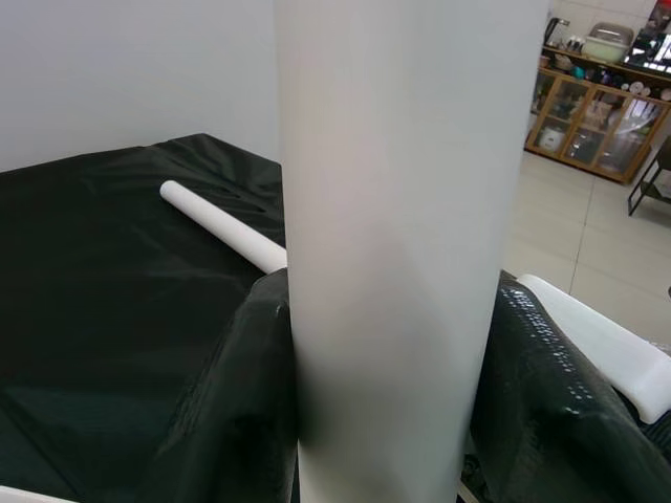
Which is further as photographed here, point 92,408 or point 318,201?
point 92,408

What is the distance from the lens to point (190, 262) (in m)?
0.436

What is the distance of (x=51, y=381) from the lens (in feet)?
0.968

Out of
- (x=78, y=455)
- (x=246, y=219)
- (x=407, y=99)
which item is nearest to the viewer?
(x=407, y=99)

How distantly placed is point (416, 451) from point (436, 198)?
41 mm

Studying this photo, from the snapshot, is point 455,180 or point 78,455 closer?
point 455,180

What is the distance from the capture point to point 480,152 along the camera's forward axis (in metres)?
0.055

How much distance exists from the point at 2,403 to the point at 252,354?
31.2 centimetres

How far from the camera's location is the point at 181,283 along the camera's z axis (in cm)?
40.5

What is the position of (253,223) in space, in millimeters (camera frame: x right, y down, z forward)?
(-105, -34, 525)

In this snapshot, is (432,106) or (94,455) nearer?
(432,106)

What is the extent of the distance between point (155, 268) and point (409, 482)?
0.397m

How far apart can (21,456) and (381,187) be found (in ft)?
1.004

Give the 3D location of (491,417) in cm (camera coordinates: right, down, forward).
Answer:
(2.4, 2.6, 6.6)

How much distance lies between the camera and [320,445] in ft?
0.234

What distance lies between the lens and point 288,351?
0.066m

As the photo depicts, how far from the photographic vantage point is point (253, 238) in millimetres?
452

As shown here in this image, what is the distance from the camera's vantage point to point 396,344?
0.194 ft

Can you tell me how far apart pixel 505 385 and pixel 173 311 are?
1.165 ft

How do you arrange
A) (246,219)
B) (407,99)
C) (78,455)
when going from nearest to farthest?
(407,99), (78,455), (246,219)

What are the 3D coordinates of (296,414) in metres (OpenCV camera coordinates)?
(-0.007, 0.027, 0.070)

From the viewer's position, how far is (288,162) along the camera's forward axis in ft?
0.198
